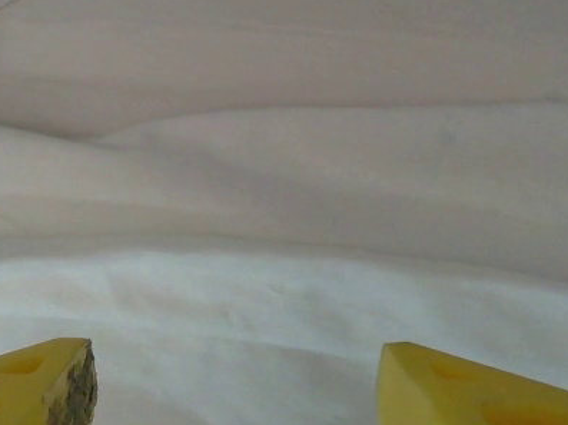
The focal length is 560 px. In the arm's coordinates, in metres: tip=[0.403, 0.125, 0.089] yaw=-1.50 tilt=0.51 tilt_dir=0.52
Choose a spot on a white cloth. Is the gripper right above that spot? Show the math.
White cloth: at (239, 258)
Spot straight below the gripper: (293, 281)
Gap right in the image ≈ -0.017 m
Gap up in the image ≈ 0.006 m
Image right, in the arm's axes = (cos(yaw), sin(yaw)) = (cos(-1.50), sin(-1.50)) = (0.071, -0.997)
Image up, in the arm's axes = (-sin(yaw), cos(yaw)) = (0.997, 0.071)
Move = gap right × image right + gap up × image up = -0.017 × (0.071, -0.997) + 0.006 × (0.997, 0.071) = (0.005, 0.017) m
Target = tip + move = (0.403, 0.125) + (0.005, 0.017) = (0.408, 0.142) m
Distance to move = √(0.005² + 0.017²) = 0.018 m
Lined up (within 0.02 m)? 0.018 < 0.02, so yes
